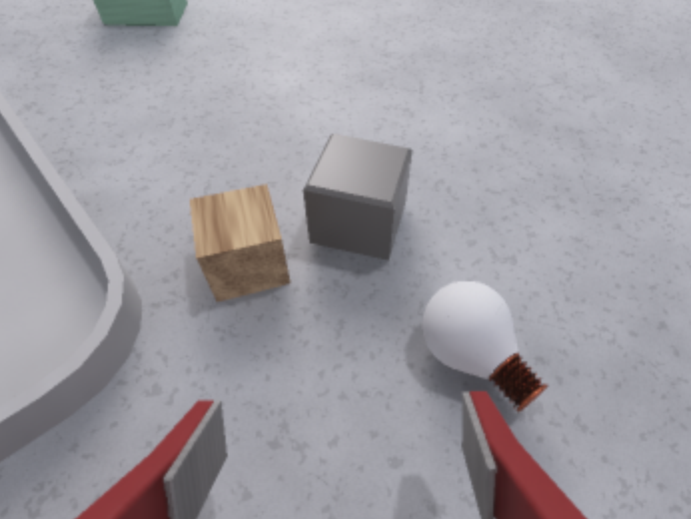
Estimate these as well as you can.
The cube @ (238, 242) to the bulb @ (480, 340), how far?
A: 17.0 cm
B: 7.8 cm
C: 11.5 cm
D: 25.1 cm
B
Compute the norm of the vector from the block @ (358, 196) to pixel (450, 136).
A: 1.9 cm
B: 5.4 cm
C: 9.1 cm
D: 3.2 cm
C
distance camera the cube @ (238, 242)
A: 4.0 cm
B: 7.5 cm
C: 14.1 cm
C
how far away is the bulb @ (480, 340) from the camera in this shot
A: 2.6 cm
B: 26.1 cm
C: 12.1 cm
D: 5.6 cm
C
Which one is farther, camera-wise: pixel (626, 450) or pixel (402, 266)?
A: pixel (402, 266)
B: pixel (626, 450)
A
From the camera, how far is pixel (496, 186)?
A: 19.0 cm
B: 12.8 cm
A
How far does pixel (496, 186) sit from pixel (626, 450)?
A: 11.1 cm
B: 5.7 cm
A
Say the depth of the block @ (358, 196).
A: 21.8 cm
B: 14.5 cm
C: 32.9 cm
B
